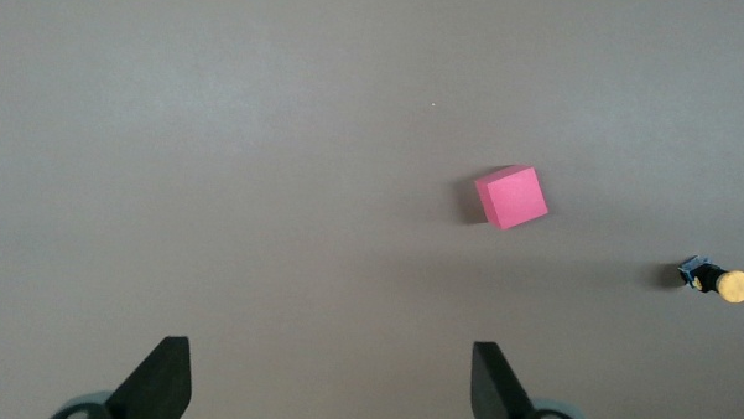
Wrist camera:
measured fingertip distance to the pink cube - 448 mm
